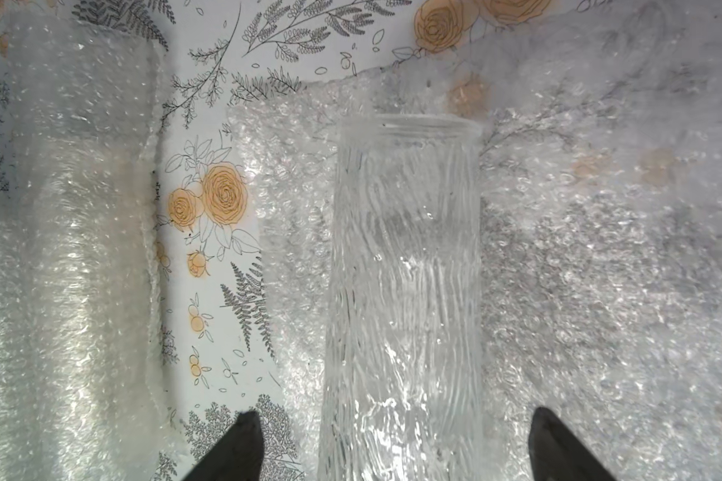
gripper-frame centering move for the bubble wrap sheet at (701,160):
right: 136 mm, up: 35 mm
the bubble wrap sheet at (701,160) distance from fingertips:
171 mm
